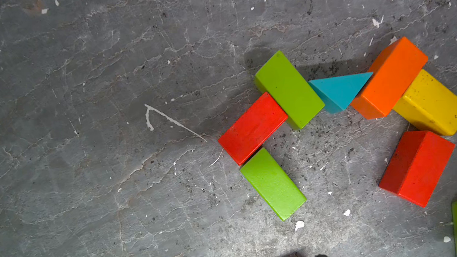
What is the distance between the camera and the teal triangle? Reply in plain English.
17.5 cm, roughly.

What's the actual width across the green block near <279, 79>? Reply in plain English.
roughly 3.0 cm

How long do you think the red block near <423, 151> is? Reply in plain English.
6.0 cm, roughly.

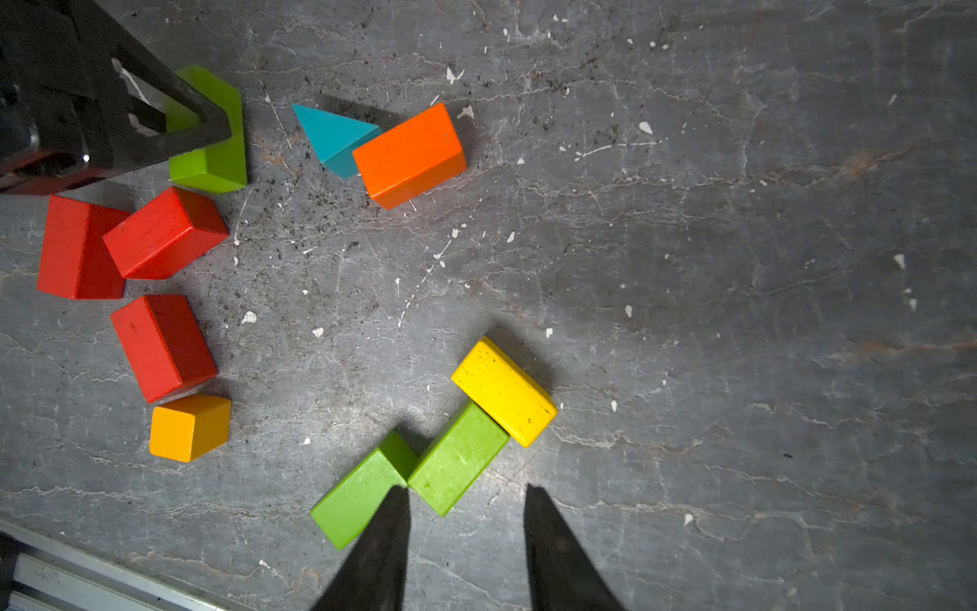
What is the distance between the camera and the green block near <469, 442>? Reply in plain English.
19.8 cm, roughly.

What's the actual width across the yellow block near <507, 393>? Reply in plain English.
roughly 3.1 cm

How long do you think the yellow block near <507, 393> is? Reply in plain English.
5.8 cm, roughly.

